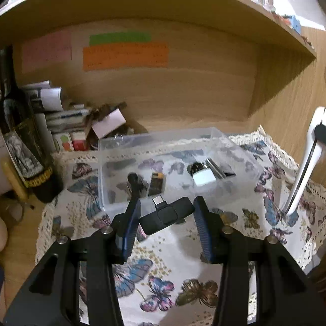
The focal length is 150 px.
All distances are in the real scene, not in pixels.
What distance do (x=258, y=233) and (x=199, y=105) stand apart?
0.368 metres

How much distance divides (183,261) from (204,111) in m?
0.406

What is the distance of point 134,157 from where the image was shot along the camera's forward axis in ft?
1.139

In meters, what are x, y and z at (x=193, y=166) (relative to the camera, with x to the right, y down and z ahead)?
(0.059, 0.006, 0.292)

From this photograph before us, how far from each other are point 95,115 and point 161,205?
270 millimetres

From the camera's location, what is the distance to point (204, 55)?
33.0 cm

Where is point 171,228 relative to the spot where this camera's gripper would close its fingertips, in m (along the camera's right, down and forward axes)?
(0.009, 0.066, 0.088)

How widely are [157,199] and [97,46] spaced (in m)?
0.355

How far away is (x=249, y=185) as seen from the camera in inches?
9.75

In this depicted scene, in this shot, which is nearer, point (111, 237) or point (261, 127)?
point (111, 237)

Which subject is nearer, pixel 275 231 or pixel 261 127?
pixel 275 231

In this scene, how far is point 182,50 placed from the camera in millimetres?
312

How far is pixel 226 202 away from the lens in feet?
0.842

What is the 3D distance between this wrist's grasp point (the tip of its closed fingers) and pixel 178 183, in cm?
16.9

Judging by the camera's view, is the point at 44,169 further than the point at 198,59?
No

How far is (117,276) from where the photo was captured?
0.153 meters

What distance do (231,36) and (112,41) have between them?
12.87 inches

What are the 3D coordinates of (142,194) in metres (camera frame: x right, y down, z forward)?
(-0.036, 0.054, 0.260)

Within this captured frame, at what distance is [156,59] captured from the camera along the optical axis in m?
0.314

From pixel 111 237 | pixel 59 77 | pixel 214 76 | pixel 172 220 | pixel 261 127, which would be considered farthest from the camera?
pixel 261 127

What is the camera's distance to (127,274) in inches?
6.21

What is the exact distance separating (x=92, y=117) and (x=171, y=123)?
0.225 meters

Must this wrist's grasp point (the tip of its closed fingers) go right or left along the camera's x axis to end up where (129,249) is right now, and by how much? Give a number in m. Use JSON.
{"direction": "left", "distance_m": 0.024}

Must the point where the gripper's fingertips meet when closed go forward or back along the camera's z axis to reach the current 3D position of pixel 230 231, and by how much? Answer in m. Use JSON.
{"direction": "back", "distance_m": 0.055}

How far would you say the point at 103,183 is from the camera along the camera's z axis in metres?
0.197

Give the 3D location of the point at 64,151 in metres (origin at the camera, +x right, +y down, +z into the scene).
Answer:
(-0.197, -0.022, 0.262)

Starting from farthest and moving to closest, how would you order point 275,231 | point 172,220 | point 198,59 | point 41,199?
point 198,59
point 41,199
point 275,231
point 172,220
